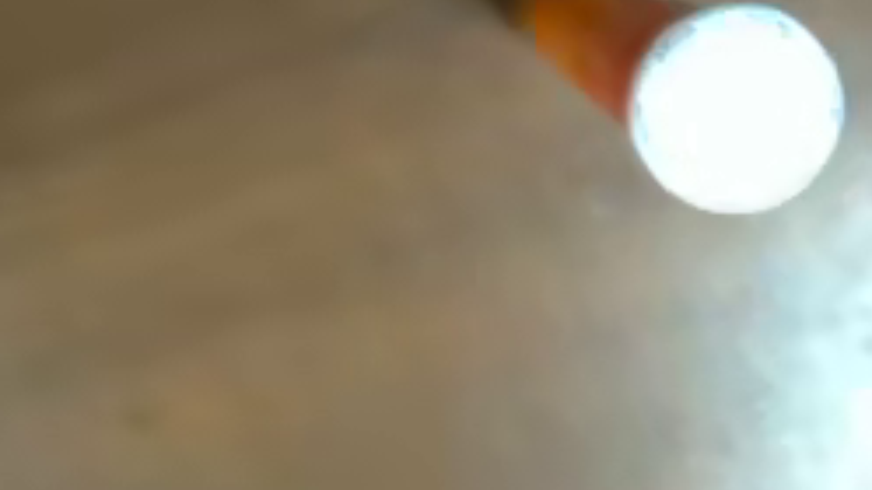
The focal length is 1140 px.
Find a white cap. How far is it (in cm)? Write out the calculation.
Location: (733, 99)
Edge pixels: (662, 34), (808, 180)
Span in pixels = √((808 − 662)² + (180 − 34)²) = 206 px
Actual span ≈ 3.6 cm
Depth = focal length × actual span ÷ span in pixels = 1140 × 3.6 ÷ 206 = 19.9 cm
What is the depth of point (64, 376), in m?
0.353
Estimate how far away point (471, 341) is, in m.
0.350
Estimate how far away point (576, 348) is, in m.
0.352
